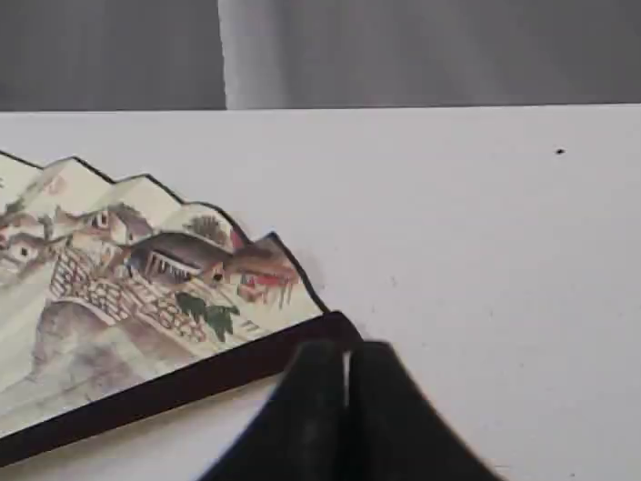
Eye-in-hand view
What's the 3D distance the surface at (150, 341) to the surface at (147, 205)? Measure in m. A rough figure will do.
0.12
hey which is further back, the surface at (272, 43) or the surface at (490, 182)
surface at (272, 43)
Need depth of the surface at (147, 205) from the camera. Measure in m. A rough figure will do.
0.53
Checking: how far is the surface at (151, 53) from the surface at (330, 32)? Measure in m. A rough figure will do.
0.31
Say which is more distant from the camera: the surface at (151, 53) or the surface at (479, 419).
surface at (151, 53)
